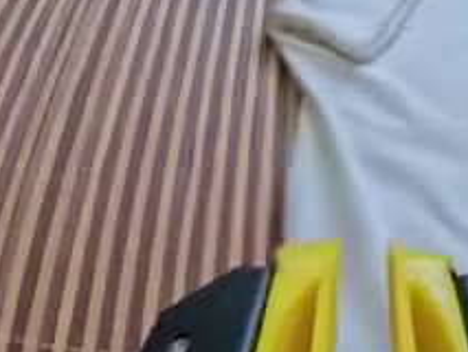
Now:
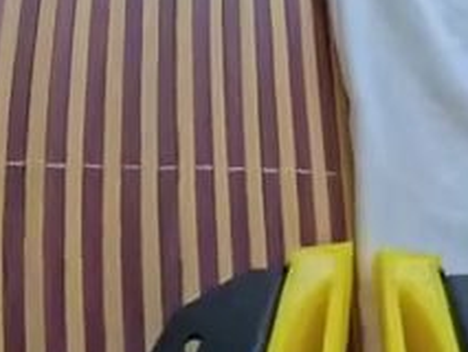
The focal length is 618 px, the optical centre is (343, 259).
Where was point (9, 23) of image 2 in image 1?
[27, 234]
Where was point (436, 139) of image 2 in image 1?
[365, 344]
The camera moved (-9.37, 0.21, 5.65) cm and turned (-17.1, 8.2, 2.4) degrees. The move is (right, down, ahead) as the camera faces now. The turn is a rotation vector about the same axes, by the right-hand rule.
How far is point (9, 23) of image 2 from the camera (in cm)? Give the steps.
In image 1: (27, 234)
Lens distortion: too large to triangulate
Depth ≈ 24.9 cm
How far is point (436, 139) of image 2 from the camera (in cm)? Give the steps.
In image 1: (365, 344)
Lens distortion: small
With the camera's turn undone = (365, 344) rotated by (17.1, -8.2, -2.4) degrees = (275, 159)
Disparity in x = 275 − 436 = -161 px
Pixels from centre = 275 − 343 = -68 px
Depth = (focal length × move right − pixels from centre × move ahead) ÷ disparity = (618 × (-9.37) − (-68) × 5.65) ÷ (-161) = (-5790.66 − (-384.2)) ÷ (-161) = -5406.46 ÷ (-161) = 33.6 cm
